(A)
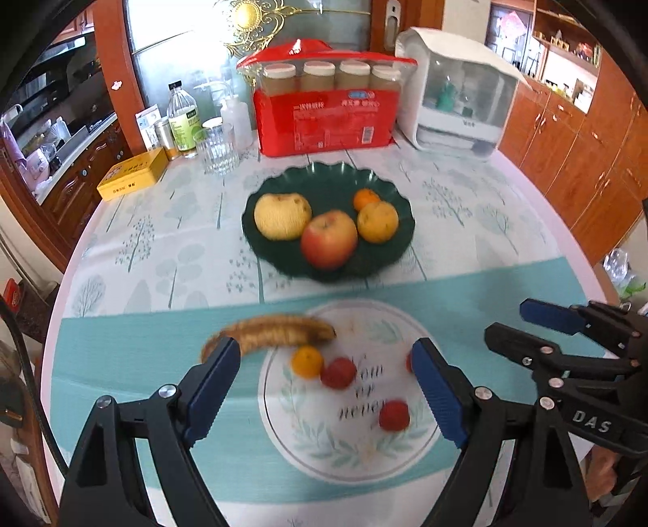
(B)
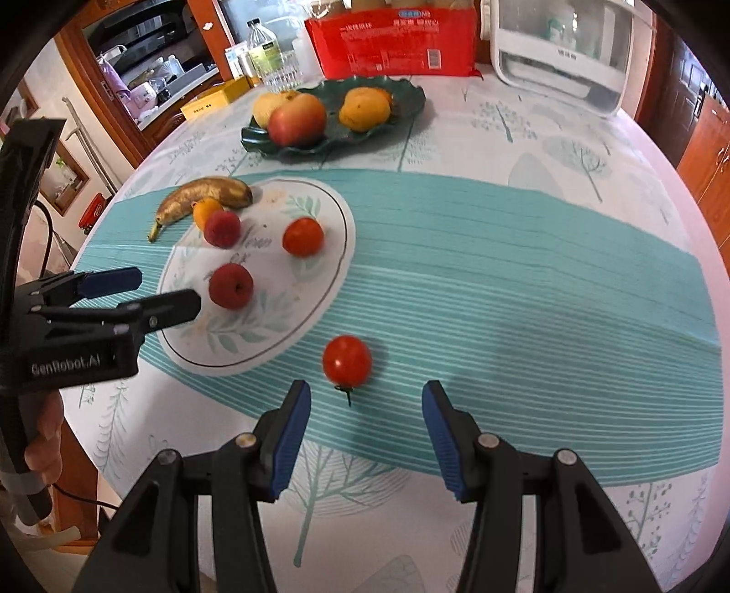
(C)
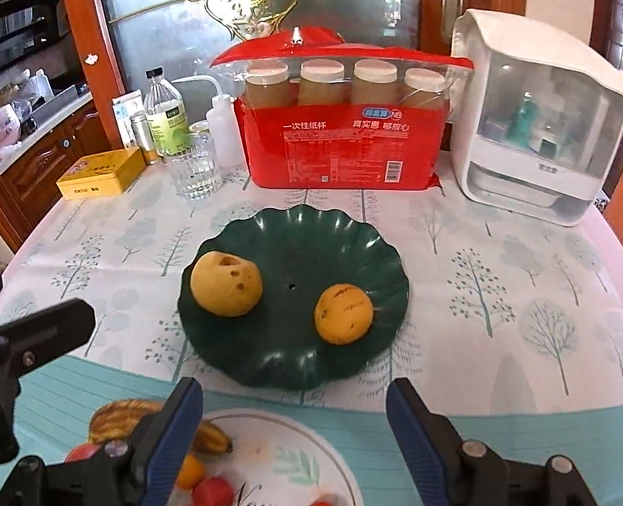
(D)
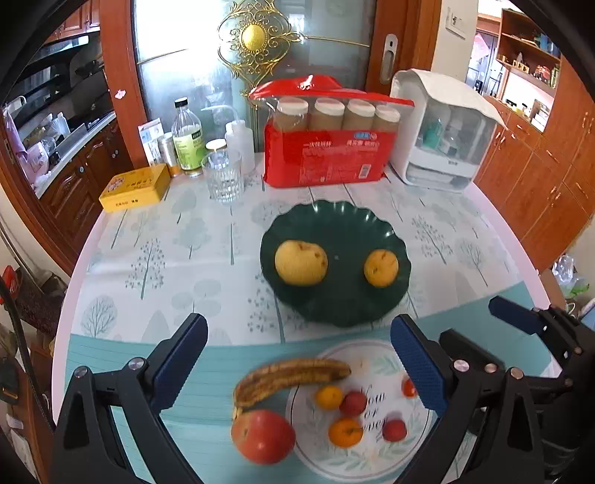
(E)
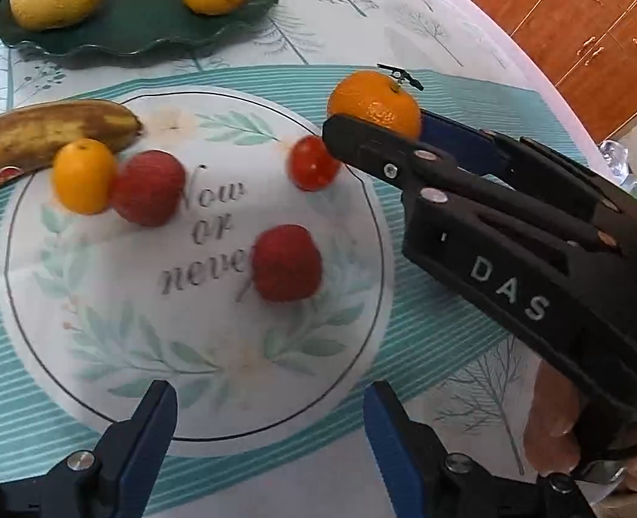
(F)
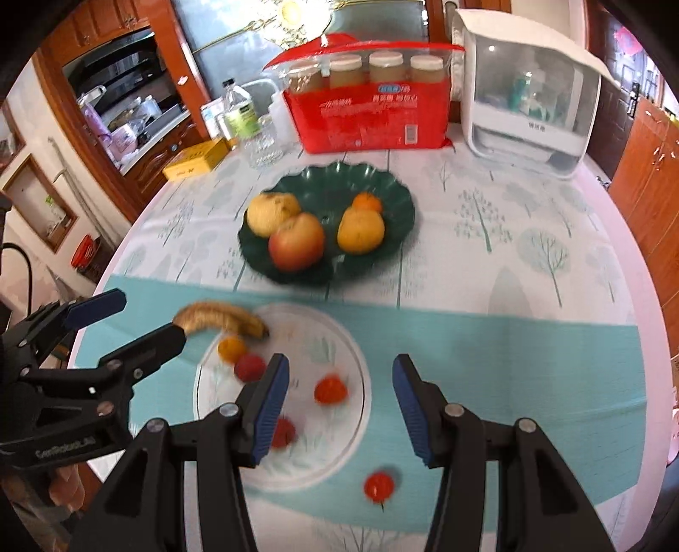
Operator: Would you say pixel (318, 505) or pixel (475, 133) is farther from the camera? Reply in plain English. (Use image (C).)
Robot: From the camera's viewpoint, the farther of pixel (318, 505) and pixel (475, 133) is pixel (475, 133).
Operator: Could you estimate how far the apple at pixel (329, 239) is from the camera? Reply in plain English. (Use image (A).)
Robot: Along the camera's viewing axis, the apple at pixel (329, 239) is 0.266 metres out.
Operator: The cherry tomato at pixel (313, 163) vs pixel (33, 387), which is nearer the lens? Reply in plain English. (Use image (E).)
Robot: Of pixel (33, 387) and the cherry tomato at pixel (313, 163), the one nearer the lens is pixel (33, 387).
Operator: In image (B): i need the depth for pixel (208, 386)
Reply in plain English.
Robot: The estimated depth of pixel (208, 386) from the camera is 0.170 metres.
